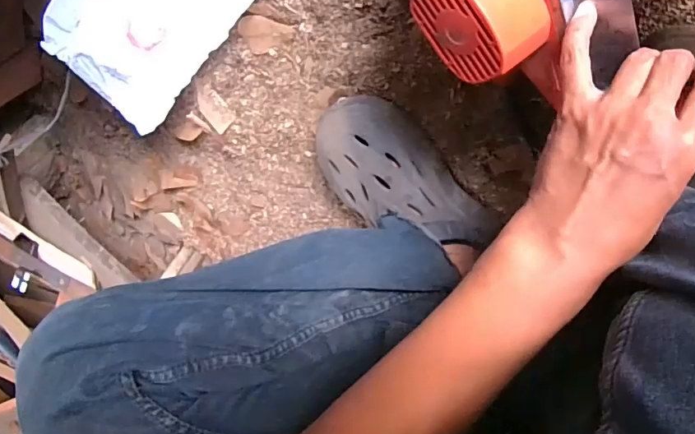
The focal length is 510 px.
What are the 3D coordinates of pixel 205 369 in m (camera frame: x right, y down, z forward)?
(-0.099, 0.099, 0.316)

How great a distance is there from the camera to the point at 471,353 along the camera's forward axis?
0.828ft

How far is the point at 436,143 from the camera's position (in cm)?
48.3

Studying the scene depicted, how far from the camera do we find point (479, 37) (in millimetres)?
258

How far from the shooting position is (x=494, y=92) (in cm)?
41.8

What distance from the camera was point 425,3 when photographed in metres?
0.268

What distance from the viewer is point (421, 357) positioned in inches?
10.43

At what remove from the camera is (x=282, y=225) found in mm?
666

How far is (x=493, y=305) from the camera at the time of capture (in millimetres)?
250

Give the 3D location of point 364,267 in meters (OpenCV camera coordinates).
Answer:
(0.013, 0.040, 0.415)

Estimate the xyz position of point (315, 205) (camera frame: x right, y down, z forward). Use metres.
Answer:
(-0.039, -0.013, 0.616)

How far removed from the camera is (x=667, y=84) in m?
0.216
